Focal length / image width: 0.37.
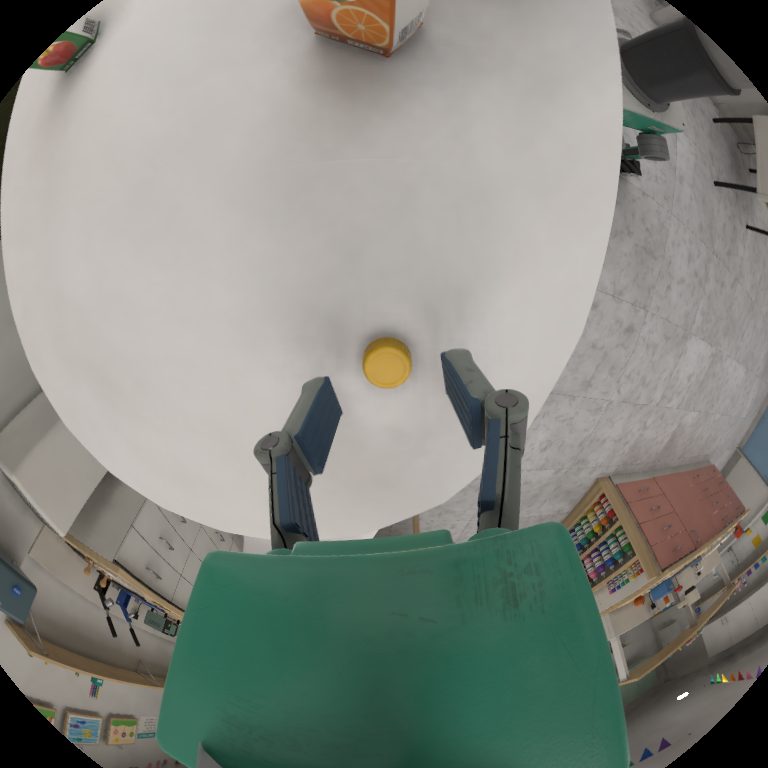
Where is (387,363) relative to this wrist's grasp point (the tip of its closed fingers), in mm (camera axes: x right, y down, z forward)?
(0, -16, 21)

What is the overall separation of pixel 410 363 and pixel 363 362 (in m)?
0.02

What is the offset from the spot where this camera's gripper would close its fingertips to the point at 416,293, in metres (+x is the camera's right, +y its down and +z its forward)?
(0.014, -0.051, 0.012)

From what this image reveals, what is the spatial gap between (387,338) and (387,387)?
2.6cm

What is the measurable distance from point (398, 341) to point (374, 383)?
0.03m

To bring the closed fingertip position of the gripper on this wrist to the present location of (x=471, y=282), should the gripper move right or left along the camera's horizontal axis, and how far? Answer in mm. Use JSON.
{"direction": "right", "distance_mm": 42}

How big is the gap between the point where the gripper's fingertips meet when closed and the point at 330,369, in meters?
0.05

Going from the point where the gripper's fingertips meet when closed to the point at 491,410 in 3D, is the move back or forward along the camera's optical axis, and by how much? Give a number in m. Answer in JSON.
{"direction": "back", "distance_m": 0.042}

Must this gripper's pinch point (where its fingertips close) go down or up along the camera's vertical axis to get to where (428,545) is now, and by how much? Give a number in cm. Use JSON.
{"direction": "down", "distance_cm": 2.3}

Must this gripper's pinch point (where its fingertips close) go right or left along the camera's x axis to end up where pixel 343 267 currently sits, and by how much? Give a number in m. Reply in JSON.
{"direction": "left", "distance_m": 0.022}

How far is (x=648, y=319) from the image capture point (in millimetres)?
843

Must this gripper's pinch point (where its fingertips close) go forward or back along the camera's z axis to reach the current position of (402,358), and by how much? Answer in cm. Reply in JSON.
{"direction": "forward", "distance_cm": 1.9}

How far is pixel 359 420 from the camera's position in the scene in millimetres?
181

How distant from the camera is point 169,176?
0.318ft

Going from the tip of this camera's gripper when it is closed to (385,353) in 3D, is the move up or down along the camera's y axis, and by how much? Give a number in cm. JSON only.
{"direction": "up", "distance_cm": 2.1}

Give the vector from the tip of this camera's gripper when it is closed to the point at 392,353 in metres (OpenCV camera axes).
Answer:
(0.002, -0.021, 0.017)

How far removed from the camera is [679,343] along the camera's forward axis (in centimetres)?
88.6

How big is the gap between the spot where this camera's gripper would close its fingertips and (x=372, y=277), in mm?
59

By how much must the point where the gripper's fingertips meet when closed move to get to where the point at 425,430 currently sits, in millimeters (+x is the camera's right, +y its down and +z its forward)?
(25, 25, 58)

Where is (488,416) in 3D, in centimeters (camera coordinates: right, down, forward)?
(3.3, 1.0, 8.6)
